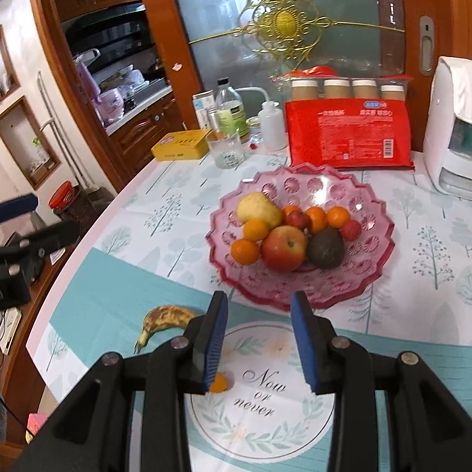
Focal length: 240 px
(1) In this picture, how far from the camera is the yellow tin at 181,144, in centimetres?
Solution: 62.4 cm
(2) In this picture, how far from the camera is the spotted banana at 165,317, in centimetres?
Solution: 31.9 cm
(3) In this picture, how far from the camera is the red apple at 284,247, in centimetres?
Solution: 32.7 cm
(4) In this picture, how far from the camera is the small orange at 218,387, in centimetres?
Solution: 25.3 cm
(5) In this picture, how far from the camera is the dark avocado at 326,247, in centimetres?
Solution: 31.9 cm
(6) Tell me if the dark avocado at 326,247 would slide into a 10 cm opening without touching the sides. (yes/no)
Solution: Yes
